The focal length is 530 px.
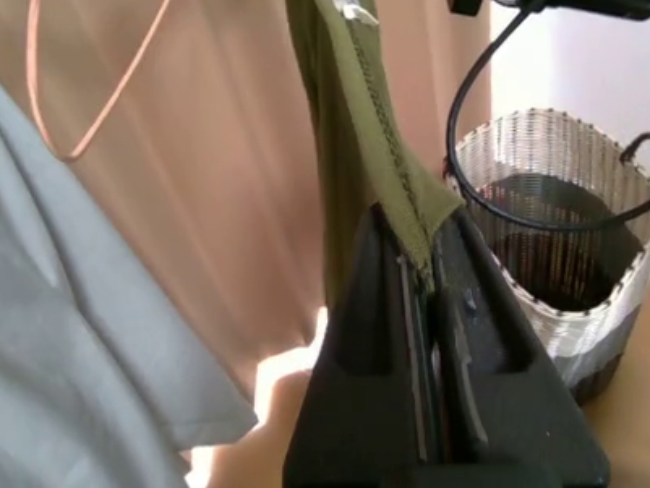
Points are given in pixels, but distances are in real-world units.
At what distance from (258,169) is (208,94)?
6.89 inches

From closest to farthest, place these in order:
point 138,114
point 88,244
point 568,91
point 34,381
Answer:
point 34,381 < point 88,244 < point 138,114 < point 568,91

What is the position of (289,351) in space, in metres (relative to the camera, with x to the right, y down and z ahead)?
(-0.084, 0.249, 1.260)

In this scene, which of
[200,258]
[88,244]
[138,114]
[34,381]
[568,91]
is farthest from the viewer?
[568,91]

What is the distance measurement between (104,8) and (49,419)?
0.521m

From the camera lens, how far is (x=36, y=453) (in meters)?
0.444

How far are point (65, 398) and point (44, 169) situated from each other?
0.730 feet

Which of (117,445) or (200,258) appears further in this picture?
(200,258)

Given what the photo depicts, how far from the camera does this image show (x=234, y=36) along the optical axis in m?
0.849

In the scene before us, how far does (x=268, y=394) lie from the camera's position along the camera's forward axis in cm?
120.7

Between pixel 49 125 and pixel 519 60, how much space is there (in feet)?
3.498

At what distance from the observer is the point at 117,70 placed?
753 millimetres

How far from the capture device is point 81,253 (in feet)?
1.906

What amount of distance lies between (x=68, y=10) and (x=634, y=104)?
1144 millimetres

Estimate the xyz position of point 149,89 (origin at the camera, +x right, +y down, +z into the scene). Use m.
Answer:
(-0.255, -0.226, 0.793)

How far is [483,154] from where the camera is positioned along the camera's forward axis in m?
1.061

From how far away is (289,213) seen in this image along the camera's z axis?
1084mm

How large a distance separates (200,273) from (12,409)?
22.37 inches

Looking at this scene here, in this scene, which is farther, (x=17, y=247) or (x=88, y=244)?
(x=88, y=244)

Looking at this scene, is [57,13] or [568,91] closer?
[57,13]

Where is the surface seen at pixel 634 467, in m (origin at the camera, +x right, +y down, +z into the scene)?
(0.550, 0.399, 0.900)

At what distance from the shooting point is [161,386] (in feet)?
2.242

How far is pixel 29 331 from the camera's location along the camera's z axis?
476 millimetres
